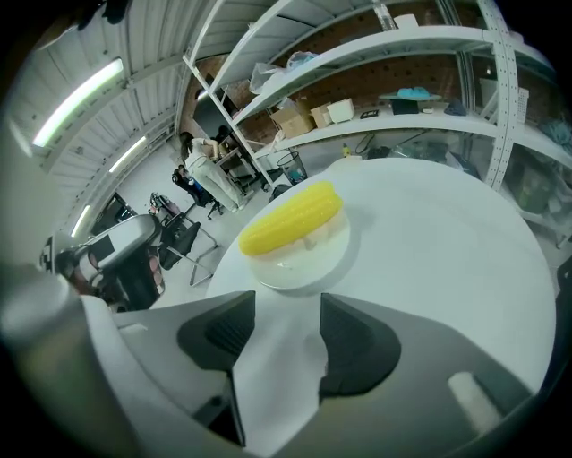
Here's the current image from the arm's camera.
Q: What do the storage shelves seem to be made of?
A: White-painted metal
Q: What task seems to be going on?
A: The gripper seems to be reaching to pick up the corn or put it down on the plate.
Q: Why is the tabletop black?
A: It isn't; the tabletop is white.
Q: Guess how far the corn near (292, 217) is from the lens. (Unit: cm) Number only.
A: 15.0
Q: Which is further off, the spot at pixel (250, 201) or the spot at pixel (352, 121)?
A: spot at pixel (250, 201)
Q: whats closer to the camera the spot at pixel (175, 273) or the spot at pixel (369, 151)
A: spot at pixel (369, 151)
Q: Between the corn near (292, 217) and the spot at pixel (284, 232), how far is it (cm)? Number only.
A: 2.1
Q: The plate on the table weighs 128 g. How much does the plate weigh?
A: The plate weighs 128 g.
